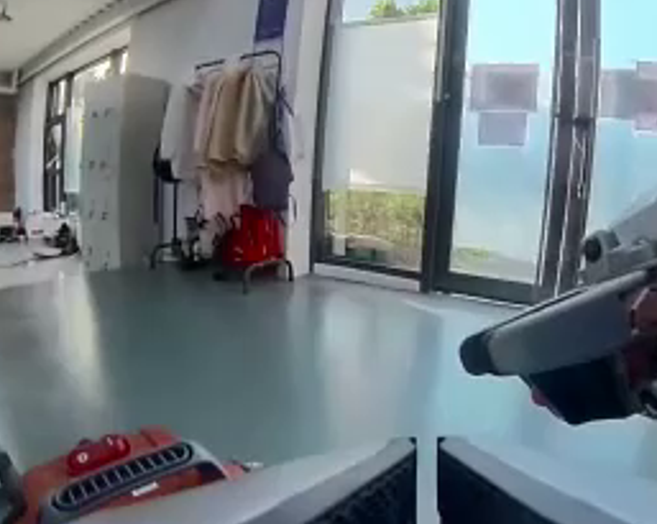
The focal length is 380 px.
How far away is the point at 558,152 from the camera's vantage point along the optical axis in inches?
75.60

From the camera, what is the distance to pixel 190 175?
2.703 metres

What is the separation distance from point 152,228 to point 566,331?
3.596 meters

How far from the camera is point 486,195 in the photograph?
7.277 feet

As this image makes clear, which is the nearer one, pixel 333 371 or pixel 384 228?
pixel 333 371

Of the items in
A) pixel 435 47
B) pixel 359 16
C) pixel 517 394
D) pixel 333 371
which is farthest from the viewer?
pixel 359 16

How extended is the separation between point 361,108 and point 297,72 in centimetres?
51.0

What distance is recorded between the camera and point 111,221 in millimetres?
3268

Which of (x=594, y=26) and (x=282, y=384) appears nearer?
(x=282, y=384)

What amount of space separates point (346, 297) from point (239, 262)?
729 millimetres

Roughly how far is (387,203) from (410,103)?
0.699m

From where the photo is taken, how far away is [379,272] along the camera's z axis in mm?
2691

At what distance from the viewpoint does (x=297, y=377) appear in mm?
1395

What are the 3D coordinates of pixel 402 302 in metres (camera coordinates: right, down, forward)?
(0.439, 0.249, 2.292)

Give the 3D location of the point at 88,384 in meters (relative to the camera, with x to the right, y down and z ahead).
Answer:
(-0.837, 0.413, 1.264)

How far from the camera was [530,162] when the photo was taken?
202.9 cm

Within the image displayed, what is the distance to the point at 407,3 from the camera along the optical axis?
233.9 cm
